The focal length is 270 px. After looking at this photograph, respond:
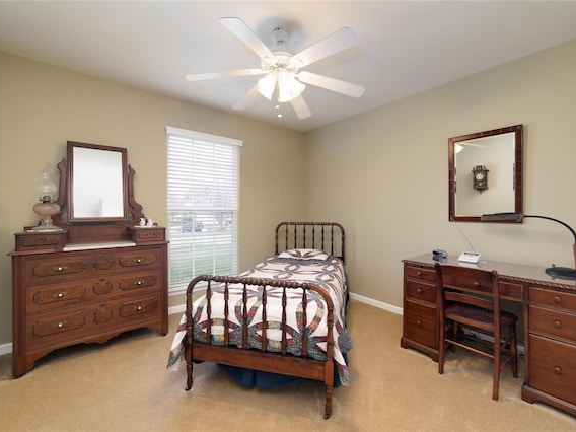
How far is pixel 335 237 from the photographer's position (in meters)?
4.15

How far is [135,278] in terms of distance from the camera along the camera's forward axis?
106 inches

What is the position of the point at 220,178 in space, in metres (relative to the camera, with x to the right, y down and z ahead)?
(-0.93, -0.51, 3.79)

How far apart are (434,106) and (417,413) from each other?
2915 mm

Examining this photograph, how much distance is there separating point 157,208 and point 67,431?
2.14 meters

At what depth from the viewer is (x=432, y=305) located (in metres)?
2.40

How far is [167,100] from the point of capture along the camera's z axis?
3321 mm

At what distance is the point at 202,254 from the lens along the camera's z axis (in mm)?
3653

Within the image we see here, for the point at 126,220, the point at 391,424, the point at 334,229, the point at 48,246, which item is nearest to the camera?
the point at 391,424

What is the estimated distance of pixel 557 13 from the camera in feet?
6.10

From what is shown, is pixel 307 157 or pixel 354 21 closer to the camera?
pixel 354 21

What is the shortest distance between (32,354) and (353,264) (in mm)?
3433

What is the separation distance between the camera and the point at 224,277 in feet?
6.42

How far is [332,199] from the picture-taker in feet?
13.8

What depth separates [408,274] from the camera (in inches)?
101

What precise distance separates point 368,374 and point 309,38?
2.73m

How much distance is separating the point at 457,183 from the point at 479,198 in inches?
10.1

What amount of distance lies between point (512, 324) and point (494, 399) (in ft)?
1.79

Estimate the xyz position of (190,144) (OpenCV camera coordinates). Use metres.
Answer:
(-1.25, -0.92, 3.51)

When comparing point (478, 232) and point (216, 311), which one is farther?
point (478, 232)

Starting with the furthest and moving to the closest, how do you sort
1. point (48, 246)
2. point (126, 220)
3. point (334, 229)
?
point (334, 229), point (126, 220), point (48, 246)

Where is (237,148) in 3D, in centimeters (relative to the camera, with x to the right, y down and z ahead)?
(-72, -97, 393)

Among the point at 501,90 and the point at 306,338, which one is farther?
the point at 501,90
